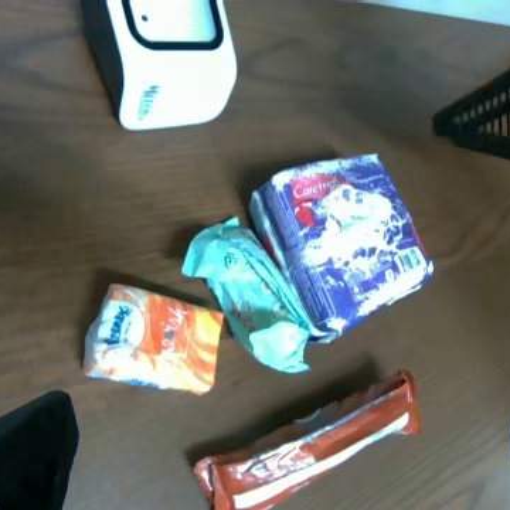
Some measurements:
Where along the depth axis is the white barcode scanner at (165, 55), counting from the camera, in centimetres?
~30.7 centimetres
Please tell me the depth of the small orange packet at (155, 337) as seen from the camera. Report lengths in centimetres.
~26.9 centimetres
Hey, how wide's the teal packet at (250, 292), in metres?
~0.050 metres
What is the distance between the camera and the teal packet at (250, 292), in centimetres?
~31.4 centimetres
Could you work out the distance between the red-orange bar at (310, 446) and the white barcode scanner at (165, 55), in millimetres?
~274 millimetres
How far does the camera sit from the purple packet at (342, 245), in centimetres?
~32.9 centimetres
